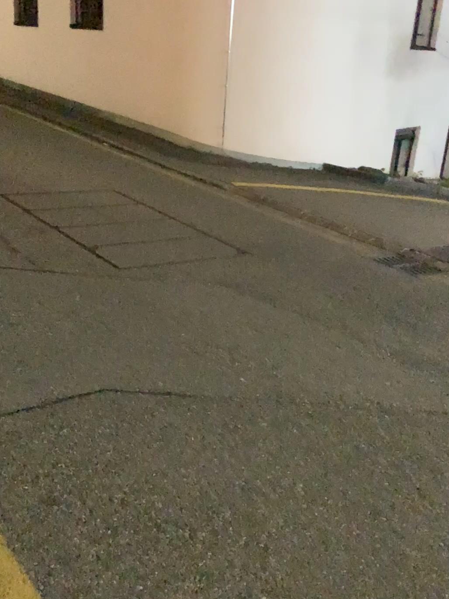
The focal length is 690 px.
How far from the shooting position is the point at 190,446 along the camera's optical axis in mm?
2821

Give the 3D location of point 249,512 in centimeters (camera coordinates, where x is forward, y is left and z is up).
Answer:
(246, -9, -76)

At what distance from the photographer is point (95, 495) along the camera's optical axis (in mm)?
2455

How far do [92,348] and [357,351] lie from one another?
1485 millimetres

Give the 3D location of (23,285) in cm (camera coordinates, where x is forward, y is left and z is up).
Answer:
(429, 124, 8)

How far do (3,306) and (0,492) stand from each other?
1758 mm

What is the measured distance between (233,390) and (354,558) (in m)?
1.18

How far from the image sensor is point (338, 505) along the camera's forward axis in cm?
255

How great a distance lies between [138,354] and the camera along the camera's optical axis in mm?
3575

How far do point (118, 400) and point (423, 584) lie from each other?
151cm

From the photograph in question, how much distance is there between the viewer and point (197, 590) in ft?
6.80

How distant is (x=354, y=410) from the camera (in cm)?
327

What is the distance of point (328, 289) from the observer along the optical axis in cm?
490

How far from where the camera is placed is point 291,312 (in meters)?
4.39

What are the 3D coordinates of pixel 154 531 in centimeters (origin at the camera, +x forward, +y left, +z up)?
(231, 24, -79)

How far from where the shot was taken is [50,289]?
4.29 meters
